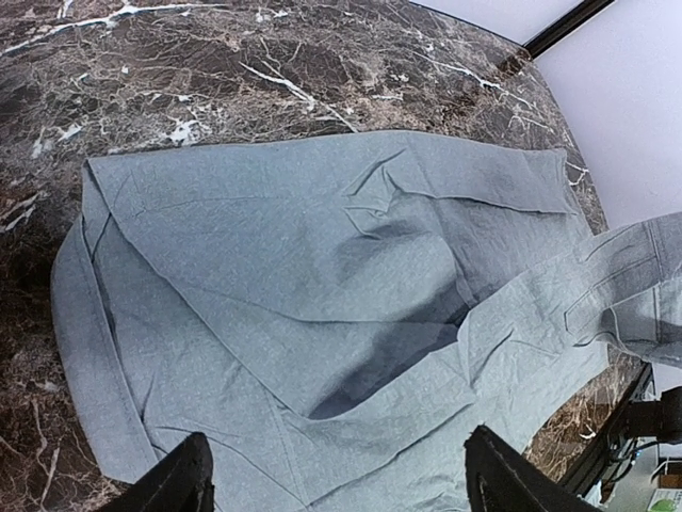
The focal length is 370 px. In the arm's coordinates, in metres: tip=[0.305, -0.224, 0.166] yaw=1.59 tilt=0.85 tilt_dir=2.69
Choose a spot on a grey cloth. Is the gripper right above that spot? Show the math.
Grey cloth: pixel (266, 298)
Where the gripper would land: (236, 406)
Offset right in the image: about 0.016 m
Offset up in the image: about 0.071 m
Image right, in the arm's axes = (cos(yaw), sin(yaw)) = (cos(1.59), sin(1.59)) = (-0.019, 1.000)
Image up, in the arm's axes = (-sin(yaw), cos(yaw)) = (-1.000, -0.019)
Move = offset right * image right + offset up * image up = 0.016 * (-0.019, 1.000) + 0.071 * (-1.000, -0.019) = (-0.071, 0.015) m
Goal = tip + move = (0.305, -0.224) + (-0.071, 0.015) = (0.234, -0.209) m
Length of the move = sqrt((-0.071)^2 + 0.015^2) = 0.073 m
Lined up (within 0.02 m)? 0.073 >= 0.02, so no
